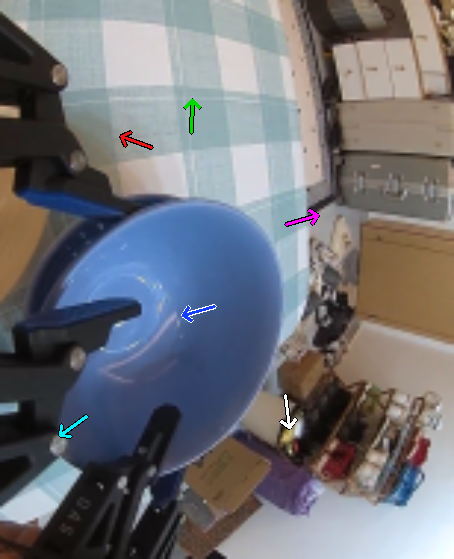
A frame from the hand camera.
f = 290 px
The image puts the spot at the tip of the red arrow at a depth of 26.4 centimetres.
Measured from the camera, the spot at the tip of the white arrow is 140.2 centimetres away.
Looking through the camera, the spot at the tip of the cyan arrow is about 6.4 centimetres away.
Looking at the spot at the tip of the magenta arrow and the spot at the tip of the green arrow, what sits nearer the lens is the spot at the tip of the green arrow.
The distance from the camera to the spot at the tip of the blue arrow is 22.4 centimetres.
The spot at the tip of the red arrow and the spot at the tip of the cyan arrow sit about 28.7 centimetres from each other.
